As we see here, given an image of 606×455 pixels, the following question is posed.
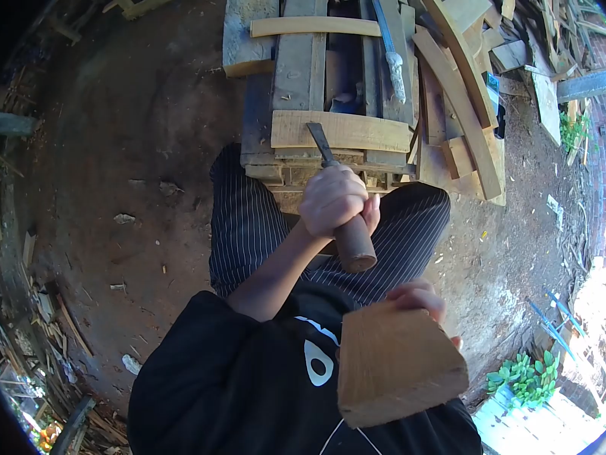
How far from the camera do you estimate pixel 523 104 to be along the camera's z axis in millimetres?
1059

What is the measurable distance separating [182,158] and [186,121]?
193 millimetres

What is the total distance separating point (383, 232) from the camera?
0.485 metres

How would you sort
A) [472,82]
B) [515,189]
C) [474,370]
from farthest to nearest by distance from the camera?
[474,370] > [515,189] > [472,82]

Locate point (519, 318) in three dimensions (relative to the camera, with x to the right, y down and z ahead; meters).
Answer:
(2.020, 0.857, 1.342)

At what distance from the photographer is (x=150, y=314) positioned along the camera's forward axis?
107.9cm

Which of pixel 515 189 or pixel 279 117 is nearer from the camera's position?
pixel 279 117

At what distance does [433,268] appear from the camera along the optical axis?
1.148m

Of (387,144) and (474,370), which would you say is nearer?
(387,144)

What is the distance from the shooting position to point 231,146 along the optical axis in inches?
20.75

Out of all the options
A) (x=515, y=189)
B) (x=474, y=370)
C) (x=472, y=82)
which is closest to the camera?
(x=472, y=82)

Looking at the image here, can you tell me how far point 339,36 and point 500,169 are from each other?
0.526 meters

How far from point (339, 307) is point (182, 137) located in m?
1.068

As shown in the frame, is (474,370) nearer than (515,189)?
No

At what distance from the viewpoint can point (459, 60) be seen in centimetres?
33.9

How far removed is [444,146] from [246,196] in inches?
17.10

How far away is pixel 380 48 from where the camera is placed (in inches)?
13.69

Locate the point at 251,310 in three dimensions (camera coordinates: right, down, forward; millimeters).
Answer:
(-74, 114, 305)

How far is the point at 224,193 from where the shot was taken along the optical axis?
479 mm

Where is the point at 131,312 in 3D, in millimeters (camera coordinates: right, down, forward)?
(-1079, 510, 1083)

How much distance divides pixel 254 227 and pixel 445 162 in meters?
0.435

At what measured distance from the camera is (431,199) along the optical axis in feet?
1.584

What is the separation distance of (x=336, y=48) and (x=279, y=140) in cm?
27.8
